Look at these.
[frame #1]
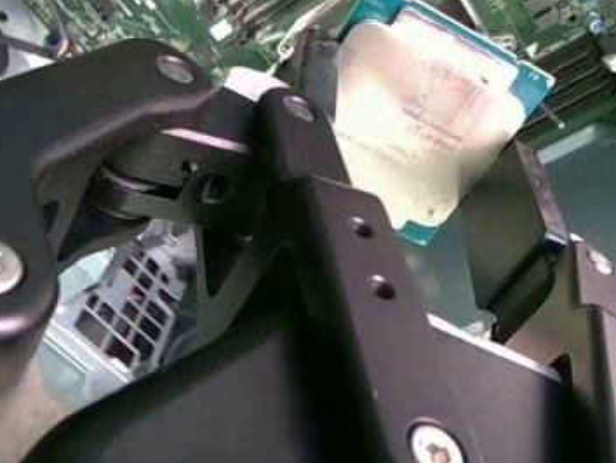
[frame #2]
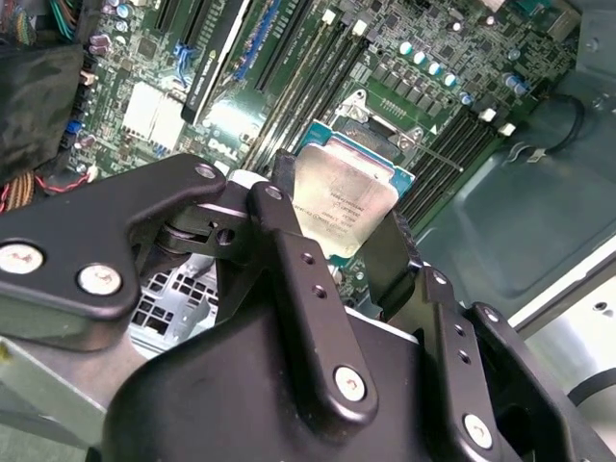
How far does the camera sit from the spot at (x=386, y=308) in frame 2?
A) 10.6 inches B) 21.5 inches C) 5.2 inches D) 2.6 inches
C
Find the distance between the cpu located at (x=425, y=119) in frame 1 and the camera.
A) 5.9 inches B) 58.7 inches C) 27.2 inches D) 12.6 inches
A
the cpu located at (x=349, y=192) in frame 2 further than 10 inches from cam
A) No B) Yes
A
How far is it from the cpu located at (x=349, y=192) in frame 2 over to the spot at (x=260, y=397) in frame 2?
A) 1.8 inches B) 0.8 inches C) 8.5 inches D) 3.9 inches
D
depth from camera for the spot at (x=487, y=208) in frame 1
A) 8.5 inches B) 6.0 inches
B
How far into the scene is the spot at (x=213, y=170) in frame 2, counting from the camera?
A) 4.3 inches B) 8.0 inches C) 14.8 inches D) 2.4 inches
A
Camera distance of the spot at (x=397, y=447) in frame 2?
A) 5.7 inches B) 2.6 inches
B
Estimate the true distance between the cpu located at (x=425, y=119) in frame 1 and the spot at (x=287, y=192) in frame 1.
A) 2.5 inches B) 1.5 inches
A
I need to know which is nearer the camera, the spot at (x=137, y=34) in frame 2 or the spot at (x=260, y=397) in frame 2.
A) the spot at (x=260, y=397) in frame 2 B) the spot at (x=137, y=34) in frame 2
A
